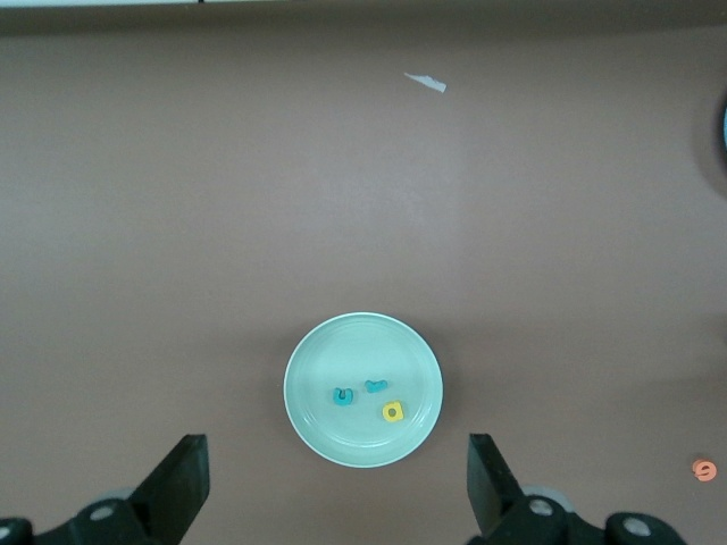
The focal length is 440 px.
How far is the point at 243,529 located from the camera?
58.9 cm

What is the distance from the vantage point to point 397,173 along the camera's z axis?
1.825 feet

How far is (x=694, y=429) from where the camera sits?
562 mm

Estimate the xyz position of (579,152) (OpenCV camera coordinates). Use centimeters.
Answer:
(26.7, -15.6, 54.8)

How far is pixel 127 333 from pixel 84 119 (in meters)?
0.282

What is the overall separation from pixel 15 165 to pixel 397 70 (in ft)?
1.672

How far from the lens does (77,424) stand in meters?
0.588

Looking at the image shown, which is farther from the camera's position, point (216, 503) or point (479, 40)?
point (216, 503)

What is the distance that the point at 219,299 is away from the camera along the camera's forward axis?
0.572m

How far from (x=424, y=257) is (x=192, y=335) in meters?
0.319

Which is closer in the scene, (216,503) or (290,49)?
(290,49)

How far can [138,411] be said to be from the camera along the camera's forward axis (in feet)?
1.916

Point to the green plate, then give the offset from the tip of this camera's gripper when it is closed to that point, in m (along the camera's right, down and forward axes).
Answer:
(307, 351), offset (-0.065, 0.032, 0.395)

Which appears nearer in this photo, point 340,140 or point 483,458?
point 483,458

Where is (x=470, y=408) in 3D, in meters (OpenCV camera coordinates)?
(0.135, 0.170, 0.570)

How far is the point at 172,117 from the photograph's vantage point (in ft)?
1.837

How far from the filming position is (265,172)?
56.1cm

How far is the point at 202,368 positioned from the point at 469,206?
40.5 cm
